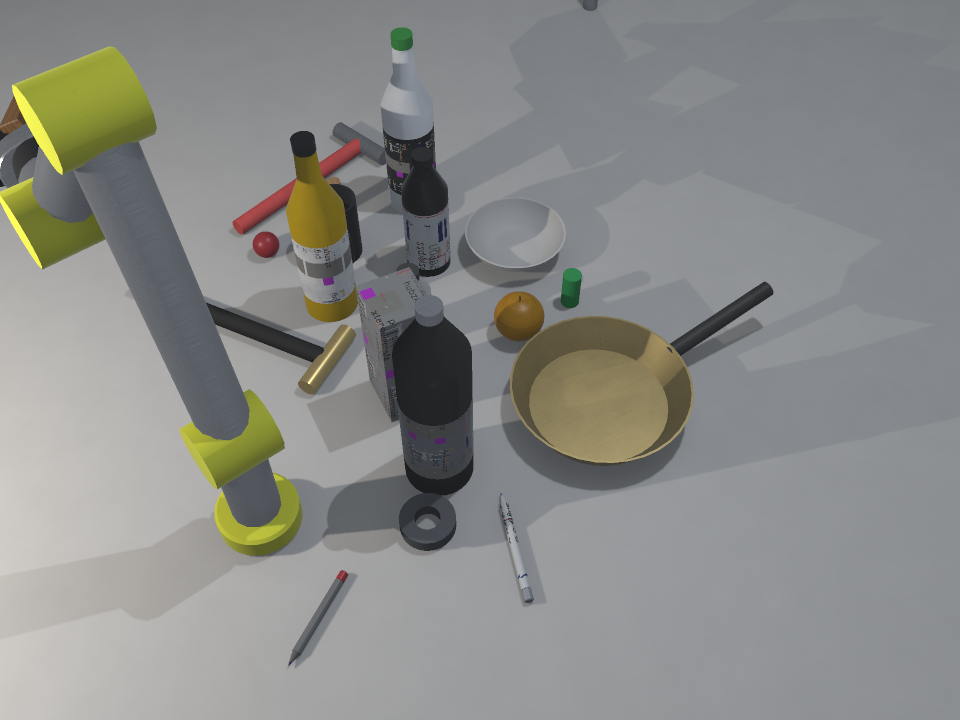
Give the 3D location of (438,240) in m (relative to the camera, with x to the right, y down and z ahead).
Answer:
(-0.060, -0.172, 1.421)

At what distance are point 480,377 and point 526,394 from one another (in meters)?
0.07

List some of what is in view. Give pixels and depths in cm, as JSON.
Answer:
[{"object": "pan", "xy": [611, 384], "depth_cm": 134.3}]

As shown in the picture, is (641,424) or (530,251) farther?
(530,251)

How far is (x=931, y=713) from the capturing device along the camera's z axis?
1071mm

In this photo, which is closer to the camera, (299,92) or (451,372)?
(451,372)

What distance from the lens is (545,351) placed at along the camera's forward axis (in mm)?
1358

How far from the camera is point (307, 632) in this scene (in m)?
1.12

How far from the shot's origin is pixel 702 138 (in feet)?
5.48

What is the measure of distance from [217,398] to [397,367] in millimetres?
192

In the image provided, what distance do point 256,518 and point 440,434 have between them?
24.1 centimetres

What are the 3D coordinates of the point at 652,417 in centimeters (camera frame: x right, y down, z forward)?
(22.9, 7.6, 130.9)

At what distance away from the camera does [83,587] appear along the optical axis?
1.17m

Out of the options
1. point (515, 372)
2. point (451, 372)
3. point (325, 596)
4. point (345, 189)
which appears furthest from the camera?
point (345, 189)

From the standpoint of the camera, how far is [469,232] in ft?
4.88

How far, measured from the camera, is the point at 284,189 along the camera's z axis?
5.105 feet

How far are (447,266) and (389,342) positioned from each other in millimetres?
324

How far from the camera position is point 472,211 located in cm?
156.0
